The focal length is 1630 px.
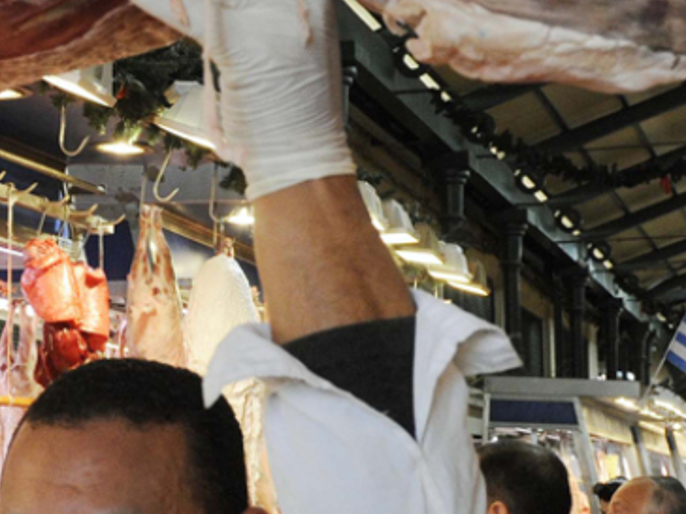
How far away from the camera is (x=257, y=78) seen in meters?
1.36

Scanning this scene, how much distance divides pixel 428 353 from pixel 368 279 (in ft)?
0.32

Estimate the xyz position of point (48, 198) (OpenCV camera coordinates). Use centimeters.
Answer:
(-118, -23, 657)

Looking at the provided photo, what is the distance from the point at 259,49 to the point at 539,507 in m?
2.94

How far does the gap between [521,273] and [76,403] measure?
19.1m

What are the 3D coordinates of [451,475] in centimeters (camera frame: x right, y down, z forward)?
(8, 16, 121)

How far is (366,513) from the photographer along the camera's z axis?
47.1 inches

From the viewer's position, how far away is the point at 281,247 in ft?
4.33

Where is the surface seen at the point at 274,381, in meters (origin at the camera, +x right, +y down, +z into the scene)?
(-0.05, 0.10, 1.26)

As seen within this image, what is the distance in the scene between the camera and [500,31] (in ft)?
4.63

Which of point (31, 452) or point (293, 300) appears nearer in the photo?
point (293, 300)

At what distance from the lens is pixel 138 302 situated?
5.65 meters

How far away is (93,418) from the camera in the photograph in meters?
1.52

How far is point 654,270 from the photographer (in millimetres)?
31166

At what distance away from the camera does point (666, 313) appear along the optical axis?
3332cm

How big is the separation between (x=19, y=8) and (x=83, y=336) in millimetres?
3563

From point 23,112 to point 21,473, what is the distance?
4.68 meters

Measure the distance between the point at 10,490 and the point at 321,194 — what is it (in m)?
0.46

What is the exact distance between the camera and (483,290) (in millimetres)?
9904
